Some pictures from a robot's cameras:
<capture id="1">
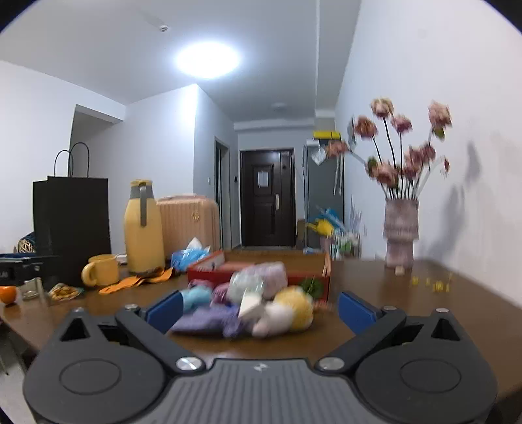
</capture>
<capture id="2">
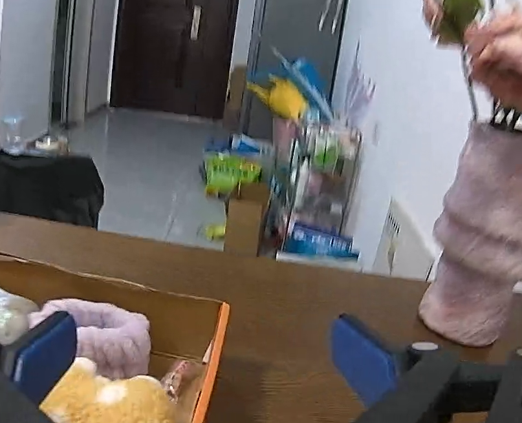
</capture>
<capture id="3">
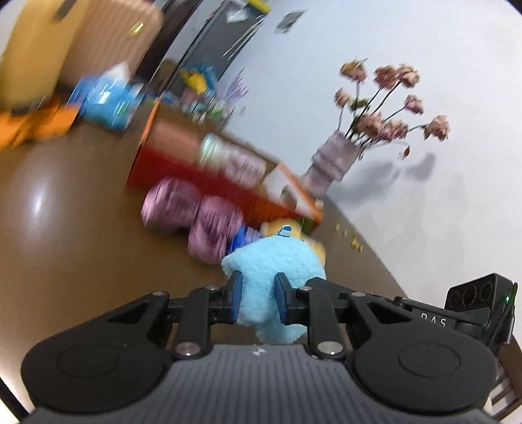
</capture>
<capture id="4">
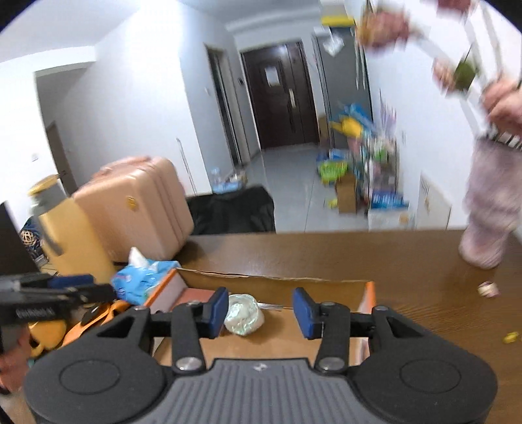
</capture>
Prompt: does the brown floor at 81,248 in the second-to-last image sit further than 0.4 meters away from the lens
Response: No

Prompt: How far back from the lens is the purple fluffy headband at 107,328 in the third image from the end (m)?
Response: 0.365 meters

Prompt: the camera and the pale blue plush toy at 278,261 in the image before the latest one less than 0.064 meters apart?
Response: No

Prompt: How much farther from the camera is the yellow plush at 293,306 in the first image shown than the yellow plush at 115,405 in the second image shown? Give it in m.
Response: 0.112 meters

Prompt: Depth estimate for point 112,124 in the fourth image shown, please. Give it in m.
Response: 2.591 meters

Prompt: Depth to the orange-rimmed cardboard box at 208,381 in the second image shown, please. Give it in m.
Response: 0.299 meters

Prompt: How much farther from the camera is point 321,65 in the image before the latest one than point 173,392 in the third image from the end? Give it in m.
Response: 0.948 meters

